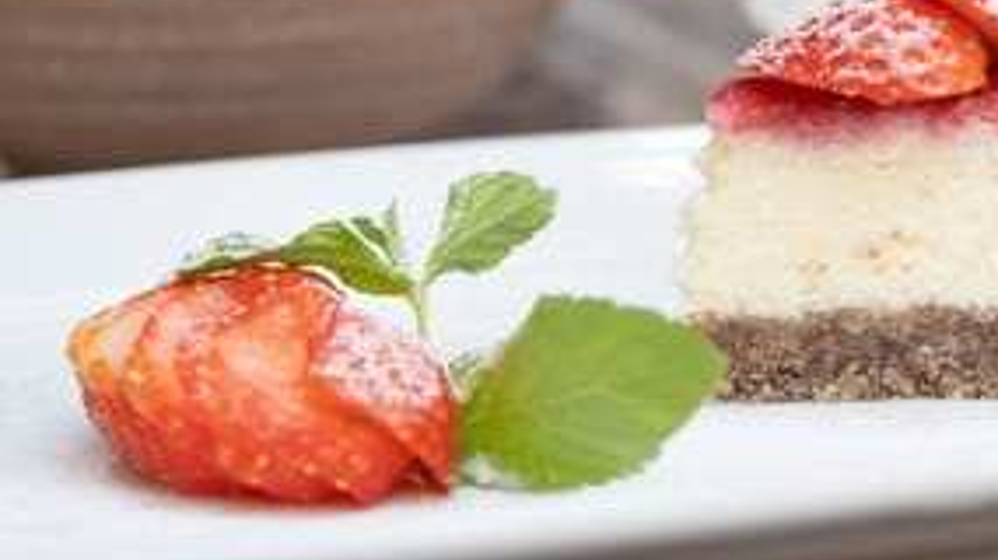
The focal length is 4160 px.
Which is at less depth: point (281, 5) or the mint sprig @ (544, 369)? mint sprig @ (544, 369)
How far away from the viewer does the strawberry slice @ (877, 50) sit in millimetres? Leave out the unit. 453
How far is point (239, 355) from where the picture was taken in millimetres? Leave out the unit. 412
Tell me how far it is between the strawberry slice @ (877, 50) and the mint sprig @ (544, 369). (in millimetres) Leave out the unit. 62
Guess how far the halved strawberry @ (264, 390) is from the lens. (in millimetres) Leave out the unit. 409
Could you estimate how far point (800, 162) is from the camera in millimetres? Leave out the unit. 465
